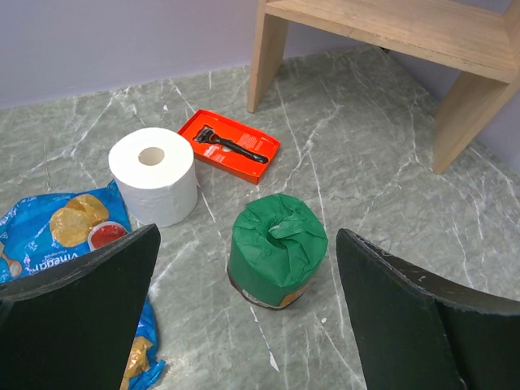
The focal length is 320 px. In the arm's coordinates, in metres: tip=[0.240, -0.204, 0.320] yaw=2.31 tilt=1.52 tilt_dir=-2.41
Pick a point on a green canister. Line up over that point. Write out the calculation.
Green canister: at (279, 240)
Where the gripper would land: (223, 356)
Error right in the picture ≈ 0.052 m
Error up in the picture ≈ 0.106 m
Picture right, in the arm's axes = (cos(yaw), sin(yaw)) = (cos(2.31), sin(2.31)) = (-0.674, 0.739)
Picture up, in the arm's axes = (-sin(yaw), cos(yaw)) = (-0.739, -0.674)
Move = error right × picture right + error up × picture up = 0.052 × (-0.674, 0.739) + 0.106 × (-0.739, -0.674) = (-0.113, -0.033) m
Goal = tip + move = (0.240, -0.204) + (-0.113, -0.033) = (0.127, -0.237) m
Length of the move = √((-0.113)² + (-0.033)²) = 0.118 m
Lined up before the move (within 0.02 m)? 0.118 ≥ 0.02, so no
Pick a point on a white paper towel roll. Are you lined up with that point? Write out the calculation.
White paper towel roll: at (152, 166)
Where the gripper would land: (223, 356)
Error right in the picture ≈ -0.114 m
Error up in the picture ≈ 0.206 m
Picture right, in the arm's axes = (cos(yaw), sin(yaw)) = (cos(2.31), sin(2.31)) = (-0.674, 0.739)
Picture up, in the arm's axes = (-sin(yaw), cos(yaw)) = (-0.739, -0.674)
Move = error right × picture right + error up × picture up = -0.114 × (-0.674, 0.739) + 0.206 × (-0.739, -0.674) = (-0.075, -0.223) m
Goal = tip + move = (0.240, -0.204) + (-0.075, -0.223) = (0.165, -0.427) m
Length of the move = √((-0.075)² + (-0.223)²) = 0.235 m
Lined up (within 0.02 m)? 0.235 ≥ 0.02, so no
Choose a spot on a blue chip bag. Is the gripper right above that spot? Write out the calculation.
Blue chip bag: at (49, 229)
Where the gripper would land: (223, 356)
Error right in the picture ≈ -0.239 m
Error up in the picture ≈ 0.134 m
Picture right, in the arm's axes = (cos(yaw), sin(yaw)) = (cos(2.31), sin(2.31)) = (-0.674, 0.739)
Picture up, in the arm's axes = (-sin(yaw), cos(yaw)) = (-0.739, -0.674)
Move = error right × picture right + error up × picture up = -0.239 × (-0.674, 0.739) + 0.134 × (-0.739, -0.674) = (0.062, -0.267) m
Goal = tip + move = (0.240, -0.204) + (0.062, -0.267) = (0.302, -0.471) m
Length of the move = √(0.062² + (-0.267)²) = 0.274 m
Lined up (within 0.02 m)? 0.274 ≥ 0.02, so no
